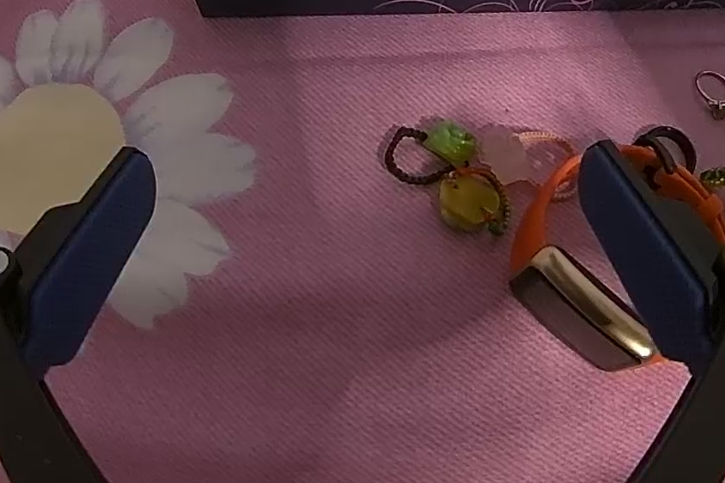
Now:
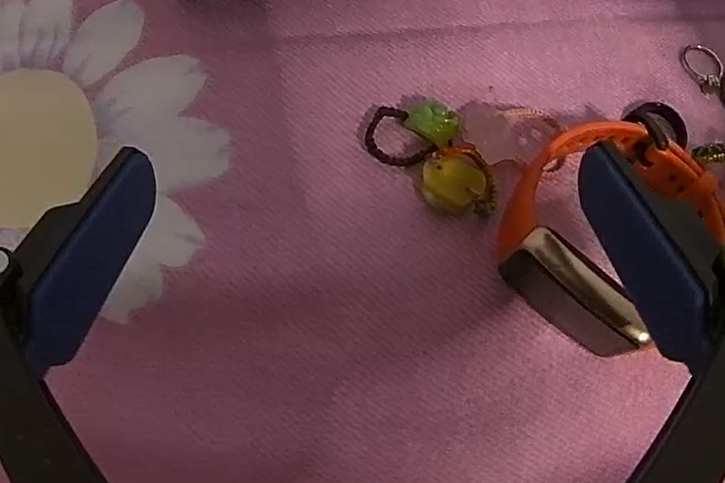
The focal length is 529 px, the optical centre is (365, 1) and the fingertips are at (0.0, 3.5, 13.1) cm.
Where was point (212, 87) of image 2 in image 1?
[239, 105]
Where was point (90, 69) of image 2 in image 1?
[121, 85]
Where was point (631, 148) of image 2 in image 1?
[640, 171]
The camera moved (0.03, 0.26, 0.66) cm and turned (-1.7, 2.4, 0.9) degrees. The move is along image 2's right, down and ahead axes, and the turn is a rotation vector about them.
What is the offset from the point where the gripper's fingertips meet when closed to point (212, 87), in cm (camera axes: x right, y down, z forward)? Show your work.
Match in image 1: (239, 105)
Lens distortion: small
Without the rotation = (239, 105) rotated by (1.7, -2.4, -0.9) degrees = (218, 92)
Disparity in x = 218 − 212 = 6 px, too small to triangulate
Estimated depth ≈ 15.7 cm
Right of the camera ≈ -4.7 cm
Down from the camera ≈ 2.6 cm
From the fingertips = (right, down, depth) − fingertips = (-4.7, 2.6, 15.7) − (0.0, 3.5, 13.1) = (-4.7, -0.9, 2.6) cm
Between the fingers? no
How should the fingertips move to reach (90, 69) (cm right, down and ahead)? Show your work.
Match in image 1: (121, 85)
Lens distortion: too large to triangulate
Estimated depth ≈ 15.8 cm
Right of the camera ≈ -9.1 cm
Down from the camera ≈ 2.3 cm
From the fingertips = (right, down, depth) − fingertips = (-9.1, 2.3, 15.8) − (0.0, 3.5, 13.1) = (-9.1, -1.2, 2.7) cm
Between the fingers? no
